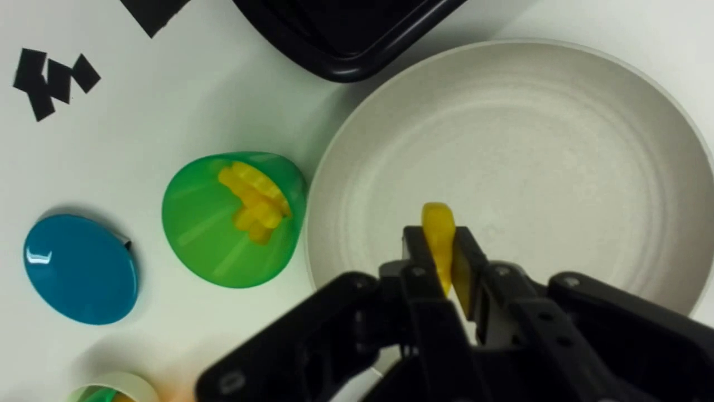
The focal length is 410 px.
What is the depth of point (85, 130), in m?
0.30
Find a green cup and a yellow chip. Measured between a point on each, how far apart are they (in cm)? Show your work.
Green cup: pixel (194, 239), depth ≈ 25.0 cm
Yellow chip: pixel (438, 217), depth ≈ 16.8 cm
Offset in the image plane ≈ 13.4 cm
Depth offset = 25.0 - 16.8 = 8.2 cm
Straight-line distance = √(offset in the image plane² + depth offset²) = √(13.4² + 8.2²) = 15.7 cm
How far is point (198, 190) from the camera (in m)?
0.25
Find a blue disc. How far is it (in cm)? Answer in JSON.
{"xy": [81, 270], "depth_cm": 33.2}
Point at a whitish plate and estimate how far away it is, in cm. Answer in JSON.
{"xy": [529, 162], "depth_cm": 26.9}
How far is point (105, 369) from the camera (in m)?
0.37
